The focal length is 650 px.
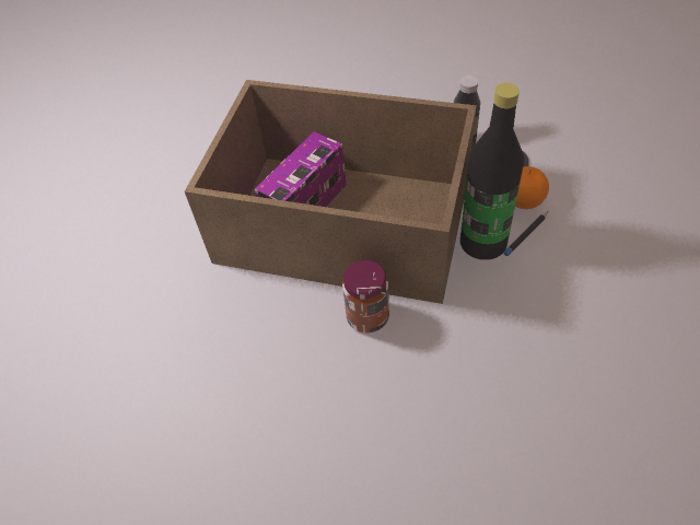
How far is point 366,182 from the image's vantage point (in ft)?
3.771

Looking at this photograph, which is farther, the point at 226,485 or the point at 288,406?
the point at 288,406

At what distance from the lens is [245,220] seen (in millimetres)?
946

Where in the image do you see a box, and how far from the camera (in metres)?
(307, 174), 1.031 metres

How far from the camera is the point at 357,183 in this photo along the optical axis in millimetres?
1149

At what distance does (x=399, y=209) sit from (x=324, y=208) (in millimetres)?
245

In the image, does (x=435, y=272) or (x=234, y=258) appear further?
(x=234, y=258)

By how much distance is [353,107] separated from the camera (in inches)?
41.47

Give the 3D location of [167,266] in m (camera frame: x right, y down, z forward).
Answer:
(-0.299, 0.006, 1.066)

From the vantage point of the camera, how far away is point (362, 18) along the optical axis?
1.467 metres

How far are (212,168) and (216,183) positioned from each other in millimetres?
27

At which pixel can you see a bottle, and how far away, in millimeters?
(492, 181), 893 millimeters

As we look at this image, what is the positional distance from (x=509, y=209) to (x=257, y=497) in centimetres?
52.8

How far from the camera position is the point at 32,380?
3.124ft

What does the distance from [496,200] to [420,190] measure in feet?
0.739

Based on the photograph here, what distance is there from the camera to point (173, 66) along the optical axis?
1402mm

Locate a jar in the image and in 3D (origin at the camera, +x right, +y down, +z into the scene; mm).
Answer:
(365, 295), at (22, 45, 886)

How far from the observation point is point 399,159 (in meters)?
1.118

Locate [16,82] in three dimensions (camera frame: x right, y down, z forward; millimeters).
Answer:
(-719, -388, 1402)

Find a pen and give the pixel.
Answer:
(525, 234)

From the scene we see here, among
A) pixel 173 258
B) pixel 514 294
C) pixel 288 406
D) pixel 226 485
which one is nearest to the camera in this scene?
pixel 226 485
